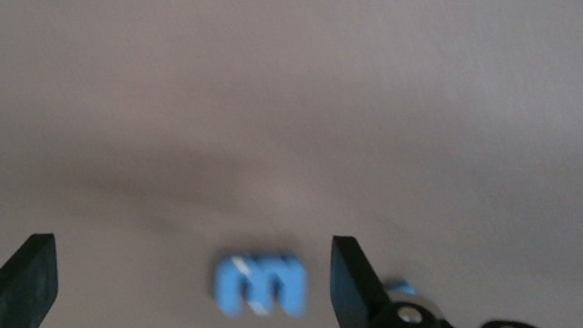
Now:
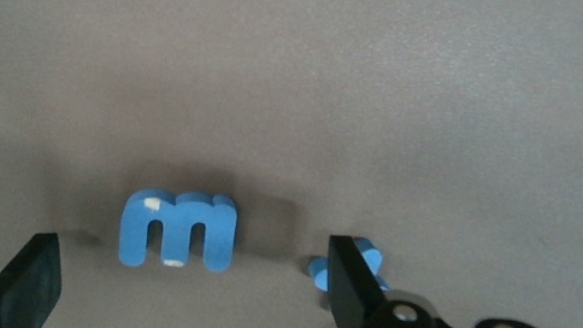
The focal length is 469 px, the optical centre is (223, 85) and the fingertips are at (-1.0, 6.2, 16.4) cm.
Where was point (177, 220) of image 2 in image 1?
[260, 278]
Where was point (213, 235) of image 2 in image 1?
[289, 287]
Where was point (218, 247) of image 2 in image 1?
[295, 297]
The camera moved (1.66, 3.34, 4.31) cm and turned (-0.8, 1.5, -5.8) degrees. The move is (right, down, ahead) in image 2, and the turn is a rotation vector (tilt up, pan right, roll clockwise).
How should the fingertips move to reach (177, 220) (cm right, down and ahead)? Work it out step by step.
Same point in image 1: (260, 278)
Lens distortion: small
With the camera's turn undone = (260, 278) rotated by (0.8, -1.5, 5.8) degrees = (228, 272)
Disparity in y = 272 - 220 = 52 px
Pixels from centre = 272 - 85 = 187 px
Depth = (focal length × move down - pixels from centre × move ahead) / disparity = (469 × 3.34 - 187 × 4.31) / 52 = (1566.46 - 805.97) / 52 = 760.49 / 52 = 14.6 cm
Right of the camera = (x - centre x) × depth / focal length = (177 - 223) × 14.6 / 469 = -1.4 cm
Down from the camera = (y - centre y) × depth / focal length = (220 - 85) × 14.6 / 469 = 4.2 cm
Offset = (right, down, depth) - fingertips = (-1.4, 4.2, 14.6) - (-1.0, 6.2, 16.4) = (-0.4, -2.0, -1.8) cm
Is that point where the fingertips would close? no
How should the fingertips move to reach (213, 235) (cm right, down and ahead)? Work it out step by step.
Same point in image 1: (289, 287)
Lens distortion: small
With the camera's turn undone = (289, 287) rotated by (0.8, -1.5, 5.8) degrees = (256, 284)
Disparity in y = 284 - 235 = 49 px
Pixels from centre = 284 - 85 = 199 px
Depth = (focal length × move down - pixels from centre × move ahead) / disparity = (469 × 3.34 - 199 × 4.31) / 49 = (1566.46 - 857.69) / 49 = 708.77 / 49 = 14.5 cm
Right of the camera = (x - centre x) × depth / focal length = (213 - 223) × 14.5 / 469 = -0.3 cm
Down from the camera = (y - centre y) × depth / focal length = (235 - 85) × 14.5 / 469 = 4.6 cm
Offset = (right, down, depth) - fingertips = (-0.3, 4.6, 14.5) - (-1.0, 6.2, 16.4) = (0.7, -1.6, -1.9) cm
Is that point where the fingertips would close? maybe
